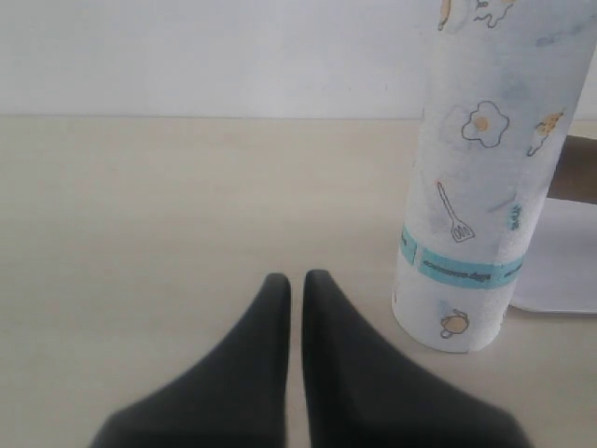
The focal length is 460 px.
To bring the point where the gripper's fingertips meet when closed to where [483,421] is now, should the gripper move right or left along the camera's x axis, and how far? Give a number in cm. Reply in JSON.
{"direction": "right", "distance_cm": 2.0}

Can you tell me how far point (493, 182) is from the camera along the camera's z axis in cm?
25.7

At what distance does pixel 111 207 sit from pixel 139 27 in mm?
274

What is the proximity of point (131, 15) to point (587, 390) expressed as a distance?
2.044ft

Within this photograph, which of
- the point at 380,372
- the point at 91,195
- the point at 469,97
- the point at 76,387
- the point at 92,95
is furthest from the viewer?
the point at 92,95

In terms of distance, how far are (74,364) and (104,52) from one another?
459 mm

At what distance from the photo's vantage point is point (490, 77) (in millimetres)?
232

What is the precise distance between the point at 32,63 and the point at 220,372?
0.702 meters

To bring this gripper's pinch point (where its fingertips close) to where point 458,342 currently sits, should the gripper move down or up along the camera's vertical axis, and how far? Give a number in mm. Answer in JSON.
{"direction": "down", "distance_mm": 64}

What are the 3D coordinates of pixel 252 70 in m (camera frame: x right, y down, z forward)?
(-0.062, -0.185, 0.643)

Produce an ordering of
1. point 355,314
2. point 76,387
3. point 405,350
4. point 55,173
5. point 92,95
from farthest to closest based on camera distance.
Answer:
point 92,95 → point 55,173 → point 405,350 → point 76,387 → point 355,314

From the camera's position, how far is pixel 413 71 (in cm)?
64.6

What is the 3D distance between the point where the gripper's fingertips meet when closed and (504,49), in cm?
17.8

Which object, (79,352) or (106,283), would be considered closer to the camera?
(79,352)

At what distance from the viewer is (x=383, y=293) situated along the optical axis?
37.4 centimetres

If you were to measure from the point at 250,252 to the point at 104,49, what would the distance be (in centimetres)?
39.5

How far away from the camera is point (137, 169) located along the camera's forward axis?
54.3 centimetres

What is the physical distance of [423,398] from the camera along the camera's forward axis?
0.201 feet

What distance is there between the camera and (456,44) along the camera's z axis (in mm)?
240

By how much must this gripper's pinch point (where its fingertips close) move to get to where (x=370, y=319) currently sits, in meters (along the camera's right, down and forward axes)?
(0.055, 0.057, 0.231)

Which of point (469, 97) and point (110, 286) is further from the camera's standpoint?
point (110, 286)

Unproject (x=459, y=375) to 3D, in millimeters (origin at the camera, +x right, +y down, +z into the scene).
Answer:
(109, 115, 310)

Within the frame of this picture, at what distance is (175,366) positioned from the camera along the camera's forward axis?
313mm

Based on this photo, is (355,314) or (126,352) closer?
(355,314)

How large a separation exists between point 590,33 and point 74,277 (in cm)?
39.1

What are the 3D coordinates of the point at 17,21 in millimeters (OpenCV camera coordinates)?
(-366, -238, 606)

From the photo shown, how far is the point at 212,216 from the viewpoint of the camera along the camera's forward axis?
1.520ft
